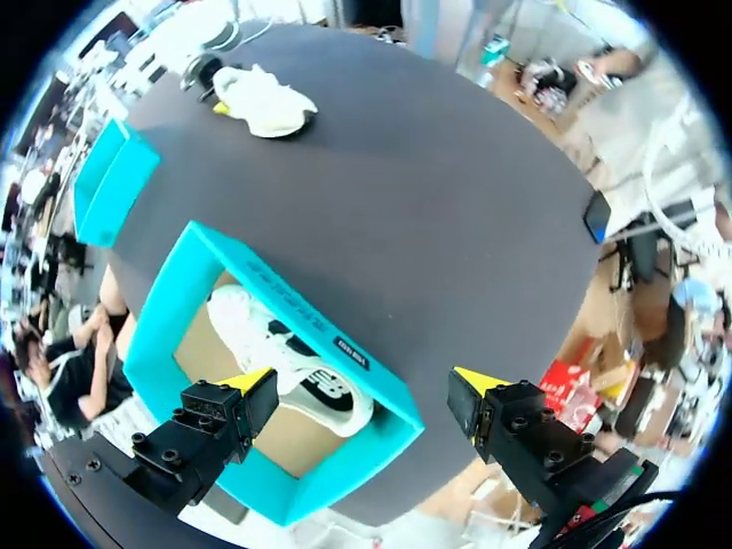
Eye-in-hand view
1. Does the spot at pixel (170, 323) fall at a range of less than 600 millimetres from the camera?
Yes
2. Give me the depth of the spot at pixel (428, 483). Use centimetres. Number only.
34
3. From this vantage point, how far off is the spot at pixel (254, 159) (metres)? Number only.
0.39
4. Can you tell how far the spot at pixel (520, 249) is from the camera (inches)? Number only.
15
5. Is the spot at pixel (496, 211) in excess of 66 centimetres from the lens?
No
